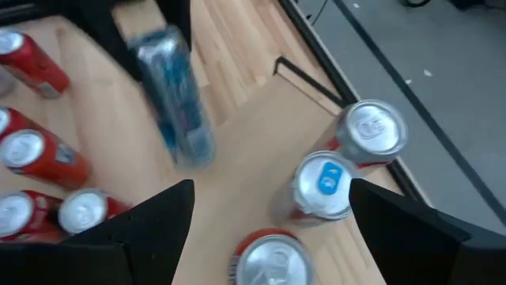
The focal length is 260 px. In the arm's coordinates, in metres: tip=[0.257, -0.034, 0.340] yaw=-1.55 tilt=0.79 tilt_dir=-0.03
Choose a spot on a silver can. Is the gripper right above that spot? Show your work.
Silver can: at (369, 141)
Going straight down, the gripper lands at: (250, 234)
Offset right in the picture ≈ 0.096 m
Offset up in the picture ≈ 0.065 m
Picture right, in the arm's axes = (cos(yaw), sin(yaw)) = (cos(-1.55), sin(-1.55)) = (0.021, -1.000)
Picture up, in the arm's axes = (-sin(yaw), cos(yaw)) = (1.000, 0.021)
Move = offset right × picture right + offset up × picture up = 0.096 × (0.021, -1.000) + 0.065 × (1.000, 0.021) = (0.067, -0.095) m
New position = tip + move = (0.257, -0.034) + (0.067, -0.095) = (0.324, -0.129) m
Length of the move = √(0.067² + (-0.095)²) = 0.116 m
Lined up (within 0.02 m)? 0.116 ≥ 0.02, so no
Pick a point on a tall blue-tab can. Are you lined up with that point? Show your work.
Tall blue-tab can: at (159, 47)
Going straight down, the gripper lands at: (250, 234)
Offset right in the picture ≈ -0.078 m
Offset up in the picture ≈ 0.122 m
Picture right, in the arm's axes = (cos(yaw), sin(yaw)) = (cos(-1.55), sin(-1.55)) = (0.021, -1.000)
Picture up, in the arm's axes = (-sin(yaw), cos(yaw)) = (1.000, 0.021)
Move = offset right × picture right + offset up × picture up = -0.078 × (0.021, -1.000) + 0.122 × (1.000, 0.021) = (0.120, 0.081) m
New position = tip + move = (0.257, -0.034) + (0.120, 0.081) = (0.377, 0.047) m
Length of the move = √(0.120² + 0.081²) = 0.145 m
Lined up (within 0.02 m)? 0.145 ≥ 0.02, so no
